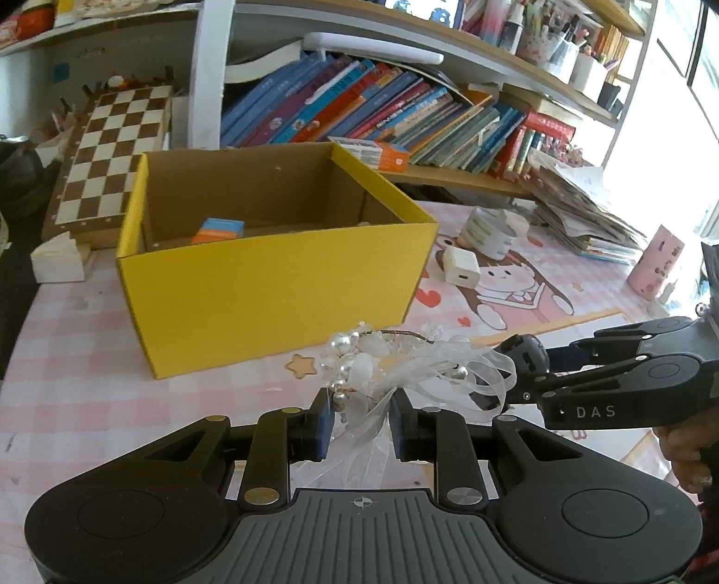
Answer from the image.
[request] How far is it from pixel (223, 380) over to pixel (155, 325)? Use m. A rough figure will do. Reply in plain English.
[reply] Straight-line distance, pixel (223, 380) to pixel (155, 325): 0.08m.
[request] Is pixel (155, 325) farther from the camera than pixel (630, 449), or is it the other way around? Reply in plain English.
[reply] Depth comparison of pixel (155, 325) and pixel (630, 449): the farther is pixel (630, 449).
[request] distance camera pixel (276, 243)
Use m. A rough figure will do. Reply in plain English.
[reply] The depth of pixel (276, 243) is 0.22m.
